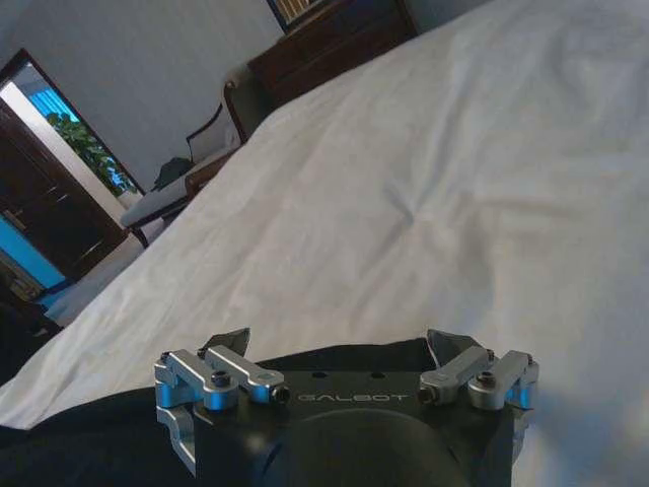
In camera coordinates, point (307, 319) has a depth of thirty-six centimetres.
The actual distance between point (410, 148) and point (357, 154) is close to eleven centimetres.
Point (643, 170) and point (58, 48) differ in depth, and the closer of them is point (643, 170).
